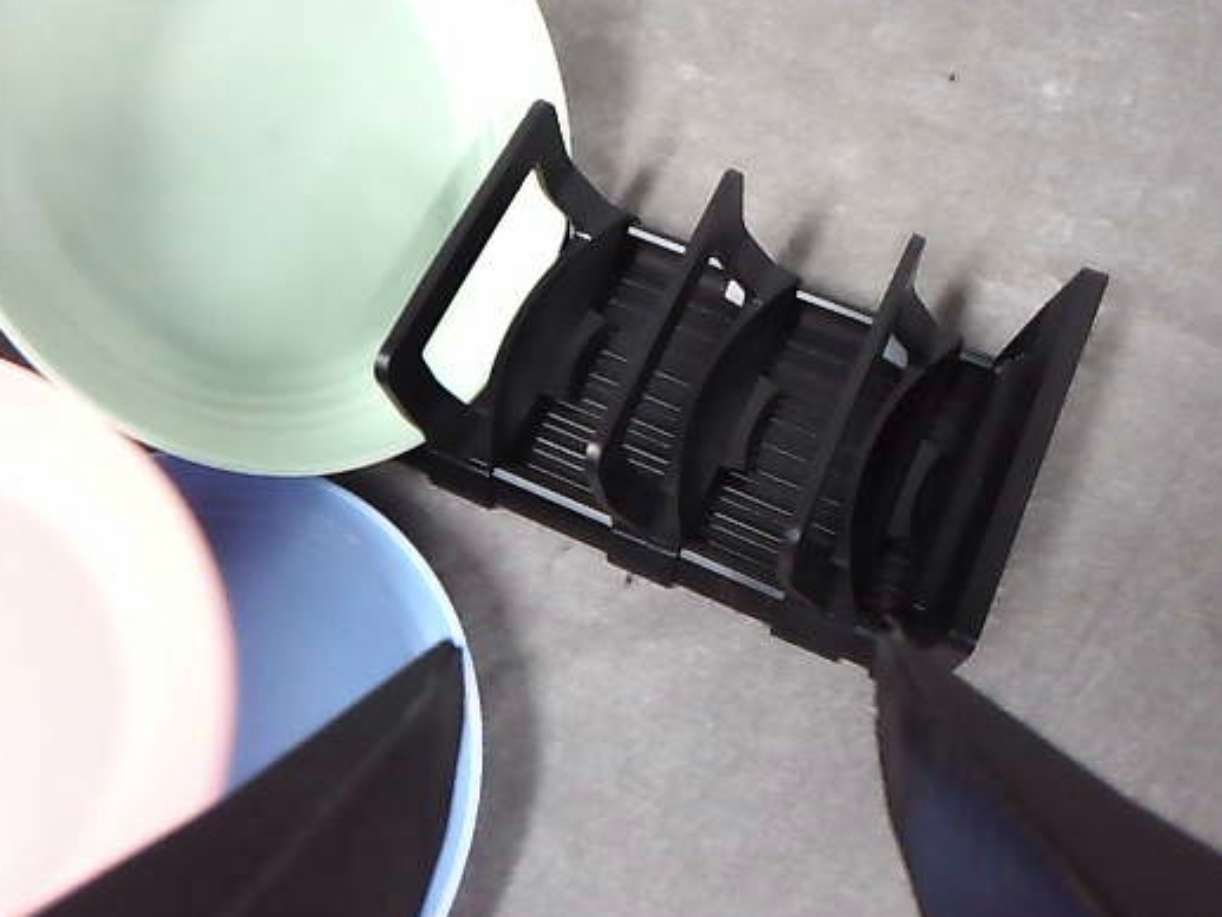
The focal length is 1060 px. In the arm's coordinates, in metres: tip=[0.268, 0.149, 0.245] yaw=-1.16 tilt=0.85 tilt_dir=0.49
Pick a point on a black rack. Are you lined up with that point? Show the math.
Black rack: at (790, 454)
Spot straight below the gripper: (725, 854)
Gap right in the picture ≈ 0.025 m
Gap up in the picture ≈ 0.124 m
Picture right, in the arm's axes = (cos(yaw), sin(yaw)) = (cos(-1.16), sin(-1.16)) = (0.399, -0.917)
Picture up, in the arm's axes = (-sin(yaw), cos(yaw)) = (0.917, 0.399)
Move = gap right × picture right + gap up × picture up = 0.025 × (0.399, -0.917) + 0.124 × (0.917, 0.399) = (0.124, 0.027) m
New position = tip + move = (0.268, 0.149) + (0.124, 0.027) = (0.392, 0.176) m
Distance to move = √(0.124² + 0.027²) = 0.127 m
Lined up (within 0.02 m)? 0.127 ≥ 0.02, so no
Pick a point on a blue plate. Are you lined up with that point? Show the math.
Blue plate: at (339, 603)
Spot straight below the gripper: (725, 854)
Gap right in the picture ≈ -0.123 m
Gap up in the picture ≈ 0.073 m
Picture right, in the arm's axes = (cos(yaw), sin(yaw)) = (cos(-1.16), sin(-1.16)) = (0.399, -0.917)
Picture up, in the arm's axes = (-sin(yaw), cos(yaw)) = (0.917, 0.399)
Move = gap right × picture right + gap up × picture up = -0.123 × (0.399, -0.917) + 0.073 × (0.917, 0.399) = (0.018, 0.142) m
New position = tip + move = (0.268, 0.149) + (0.018, 0.142) = (0.286, 0.291) m
Distance to move = √(0.018² + 0.142²) = 0.143 m
Lined up (within 0.02 m)? 0.143 ≥ 0.02, so no
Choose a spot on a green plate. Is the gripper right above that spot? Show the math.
Green plate: at (216, 88)
Spot straight below the gripper: (725, 854)
Gap right in the picture ≈ -0.144 m
Gap up in the picture ≈ 0.199 m
Picture right, in the arm's axes = (cos(yaw), sin(yaw)) = (cos(-1.16), sin(-1.16)) = (0.399, -0.917)
Picture up, in the arm's axes = (-sin(yaw), cos(yaw)) = (0.917, 0.399)
Move = gap right × picture right + gap up × picture up = -0.144 × (0.399, -0.917) + 0.199 × (0.917, 0.399) = (0.125, 0.211) m
New position = tip + move = (0.268, 0.149) + (0.125, 0.211) = (0.393, 0.360) m
Distance to move = √(0.125² + 0.211²) = 0.245 m
Lined up (within 0.02 m)? 0.245 ≥ 0.02, so no
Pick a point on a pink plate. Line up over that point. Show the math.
Pink plate: at (60, 622)
Spot straight below the gripper: (725, 854)
Gap right in the picture ≈ -0.182 m
Gap up in the picture ≈ 0.053 m
Picture right, in the arm's axes = (cos(yaw), sin(yaw)) = (cos(-1.16), sin(-1.16)) = (0.399, -0.917)
Picture up, in the arm's axes = (-sin(yaw), cos(yaw)) = (0.917, 0.399)
Move = gap right × picture right + gap up × picture up = -0.182 × (0.399, -0.917) + 0.053 × (0.917, 0.399) = (-0.024, 0.188) m
New position = tip + move = (0.268, 0.149) + (-0.024, 0.188) = (0.244, 0.337) m
Distance to move = √((-0.024)² + 0.188²) = 0.190 m
Lined up before moving (within 0.02 m)? 0.190 ≥ 0.02, so no
